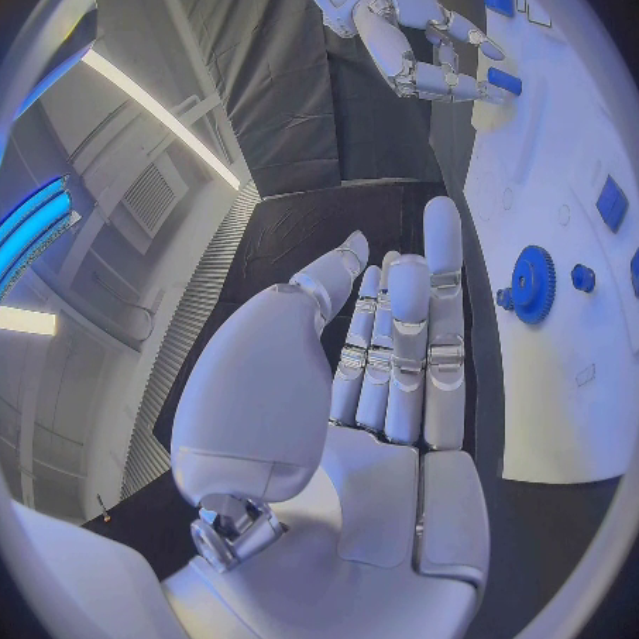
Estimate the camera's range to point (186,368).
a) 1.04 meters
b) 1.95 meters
a)
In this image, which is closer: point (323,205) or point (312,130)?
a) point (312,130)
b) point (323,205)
a)
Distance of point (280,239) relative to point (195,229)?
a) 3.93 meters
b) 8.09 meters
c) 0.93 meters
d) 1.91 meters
c)
